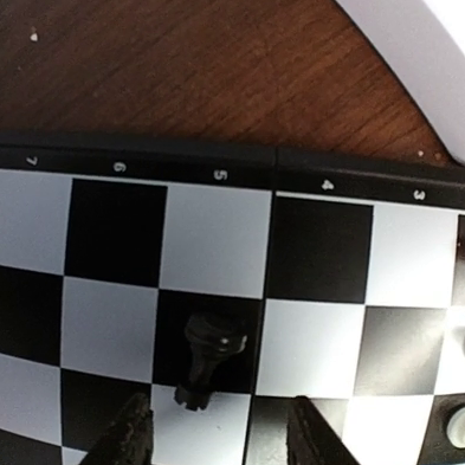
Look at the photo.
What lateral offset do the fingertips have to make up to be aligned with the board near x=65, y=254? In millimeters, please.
Measured left/right from the fingertips, the board near x=65, y=254 sits 50 millimeters to the left.
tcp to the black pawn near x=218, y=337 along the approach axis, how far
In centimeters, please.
The forward offset of the black pawn near x=218, y=337 from the gripper's fingertips along the gripper's axis is 2.3 centimeters.
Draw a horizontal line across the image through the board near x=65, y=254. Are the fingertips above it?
No.
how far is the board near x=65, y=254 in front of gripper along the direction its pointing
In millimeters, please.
Looking down the gripper's axis, the fingertips are behind the board near x=65, y=254 by 41 millimeters.
